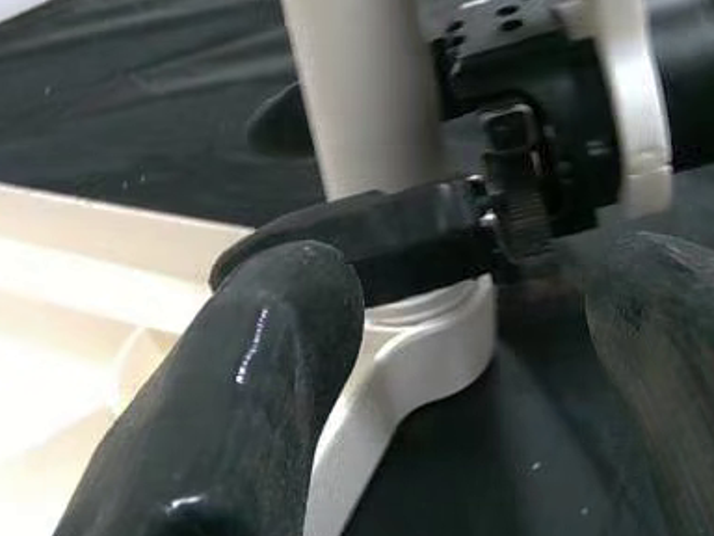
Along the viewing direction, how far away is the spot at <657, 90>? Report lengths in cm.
16.9 cm.

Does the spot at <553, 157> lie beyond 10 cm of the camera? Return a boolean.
True

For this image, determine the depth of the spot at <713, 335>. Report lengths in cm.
6.8 cm.

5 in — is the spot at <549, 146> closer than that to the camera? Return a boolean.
False

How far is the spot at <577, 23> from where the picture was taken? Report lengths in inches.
6.7 in.

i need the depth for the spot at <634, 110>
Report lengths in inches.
6.6 in.

